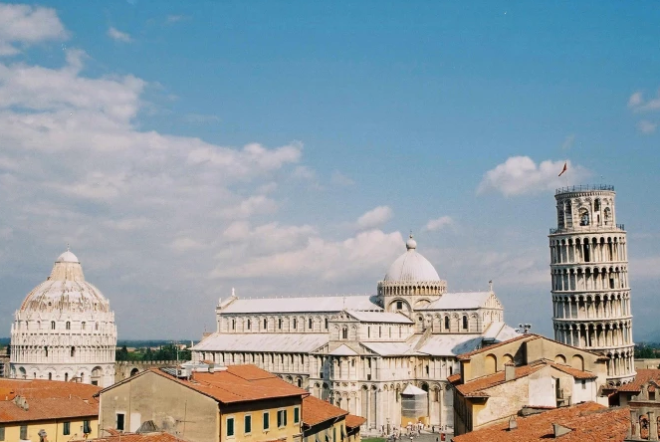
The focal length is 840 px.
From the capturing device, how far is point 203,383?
1429 inches

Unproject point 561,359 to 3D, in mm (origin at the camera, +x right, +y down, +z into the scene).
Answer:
(12435, 7449, 45245)

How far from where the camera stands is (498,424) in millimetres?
36067

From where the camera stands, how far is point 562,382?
39183 mm

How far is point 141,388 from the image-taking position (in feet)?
118

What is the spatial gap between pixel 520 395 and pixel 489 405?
170 centimetres

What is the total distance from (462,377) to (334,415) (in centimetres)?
762

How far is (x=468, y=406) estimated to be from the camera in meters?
38.9

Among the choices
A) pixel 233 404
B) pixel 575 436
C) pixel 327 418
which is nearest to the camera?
pixel 575 436

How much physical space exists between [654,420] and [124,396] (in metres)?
22.6

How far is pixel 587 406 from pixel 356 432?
20.1 metres

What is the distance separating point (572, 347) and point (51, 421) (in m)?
29.2

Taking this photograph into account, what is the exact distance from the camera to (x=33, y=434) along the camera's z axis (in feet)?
152

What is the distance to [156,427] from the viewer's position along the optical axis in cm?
3491

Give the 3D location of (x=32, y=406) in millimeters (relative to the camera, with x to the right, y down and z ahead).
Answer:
(-17105, 10673, 48520)

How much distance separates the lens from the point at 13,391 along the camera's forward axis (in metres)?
65.1

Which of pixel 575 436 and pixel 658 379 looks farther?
pixel 658 379

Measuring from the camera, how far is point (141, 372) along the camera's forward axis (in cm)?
3627

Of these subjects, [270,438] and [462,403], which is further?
[462,403]

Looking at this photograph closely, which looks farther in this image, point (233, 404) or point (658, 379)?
point (658, 379)

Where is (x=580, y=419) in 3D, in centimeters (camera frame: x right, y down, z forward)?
(898, 711, 3021)

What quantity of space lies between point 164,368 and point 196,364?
6241mm

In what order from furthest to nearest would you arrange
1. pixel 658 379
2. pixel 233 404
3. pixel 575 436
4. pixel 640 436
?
pixel 658 379, pixel 233 404, pixel 575 436, pixel 640 436
